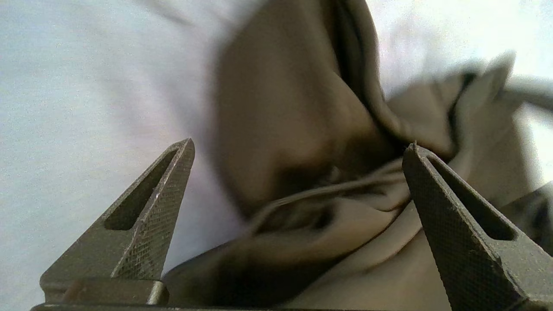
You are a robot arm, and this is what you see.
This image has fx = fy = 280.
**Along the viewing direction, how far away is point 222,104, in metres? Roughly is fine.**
0.21

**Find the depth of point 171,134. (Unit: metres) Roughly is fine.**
0.20

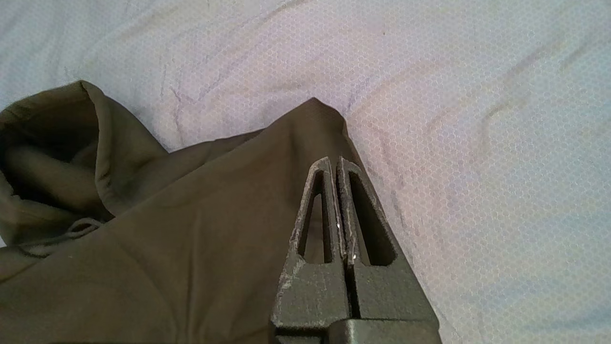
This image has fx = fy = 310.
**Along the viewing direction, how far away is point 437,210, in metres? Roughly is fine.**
0.35

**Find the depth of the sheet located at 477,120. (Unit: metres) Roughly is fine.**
0.37

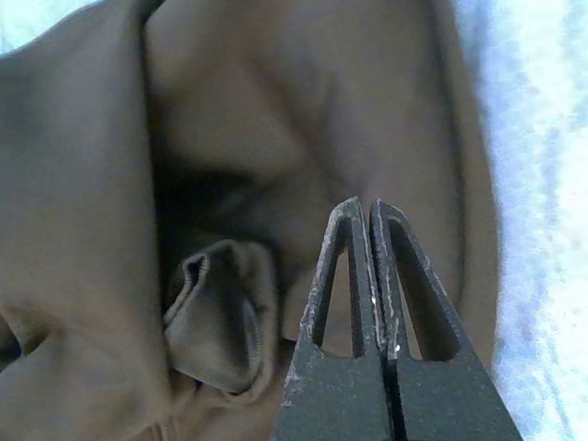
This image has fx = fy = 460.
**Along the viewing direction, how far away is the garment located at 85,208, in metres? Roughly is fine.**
0.21

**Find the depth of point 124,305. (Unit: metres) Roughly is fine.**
0.21

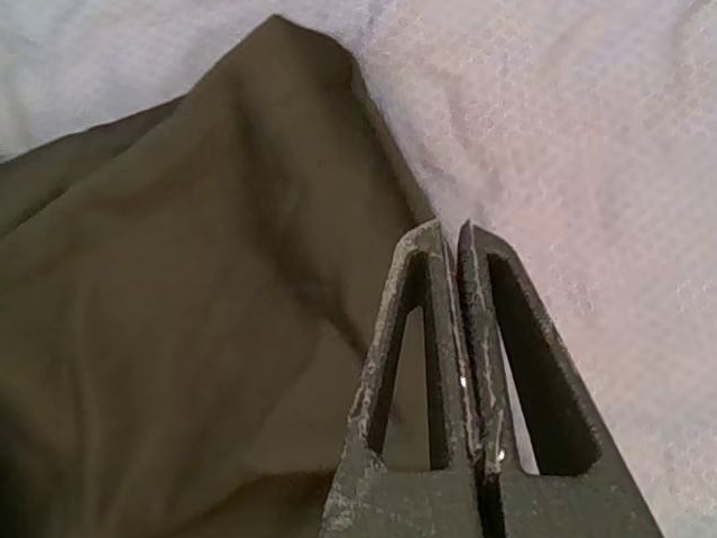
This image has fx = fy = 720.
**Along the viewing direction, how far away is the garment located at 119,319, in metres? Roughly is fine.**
0.38

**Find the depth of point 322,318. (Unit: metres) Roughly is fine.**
0.36

